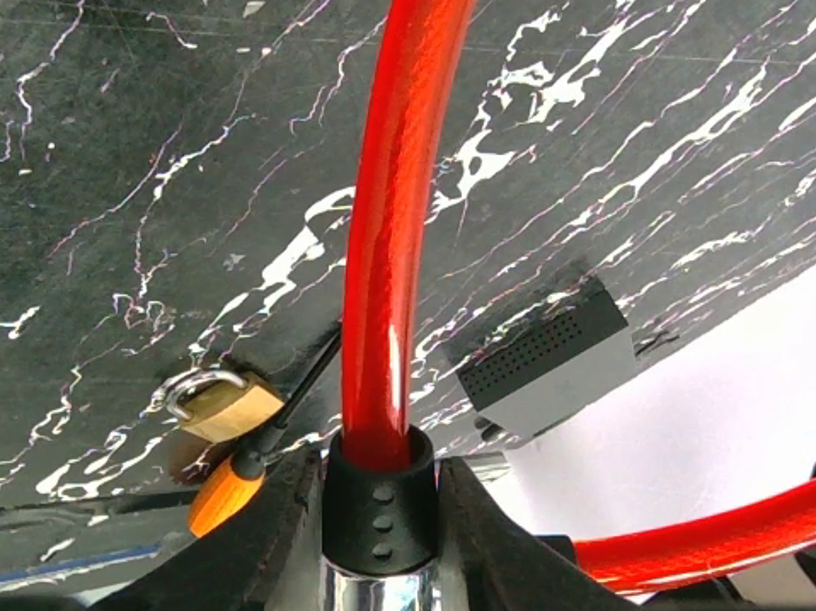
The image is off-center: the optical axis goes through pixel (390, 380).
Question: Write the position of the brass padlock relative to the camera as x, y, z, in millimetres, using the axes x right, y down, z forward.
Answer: (-66, 9, 298)

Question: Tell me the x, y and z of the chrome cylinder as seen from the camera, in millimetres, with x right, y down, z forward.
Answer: (-3, 43, 139)

